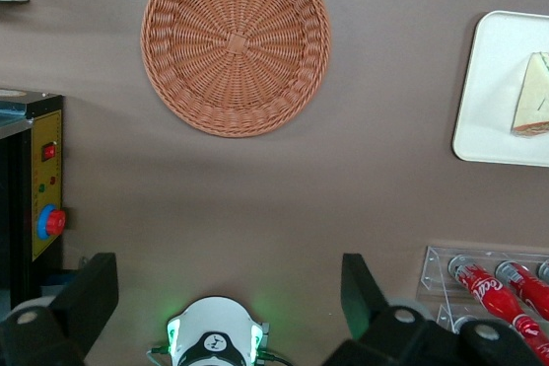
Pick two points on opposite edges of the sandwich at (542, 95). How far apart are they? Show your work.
Real size ~ 14.1 cm
Edge pixels: (542, 52), (542, 133)
Apparent size = 133 - 52 = 81 px
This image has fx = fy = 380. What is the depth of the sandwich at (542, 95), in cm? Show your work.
Depth = focal length * real size / apparent size = 380 * 14.1 / 81 = 66.1 cm
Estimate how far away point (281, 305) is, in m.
0.761
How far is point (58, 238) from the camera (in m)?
0.703
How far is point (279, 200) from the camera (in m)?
0.711
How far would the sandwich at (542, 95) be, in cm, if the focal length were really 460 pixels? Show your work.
Depth = focal length * real size / apparent size = 460 * 14.1 / 81 = 80.1 cm
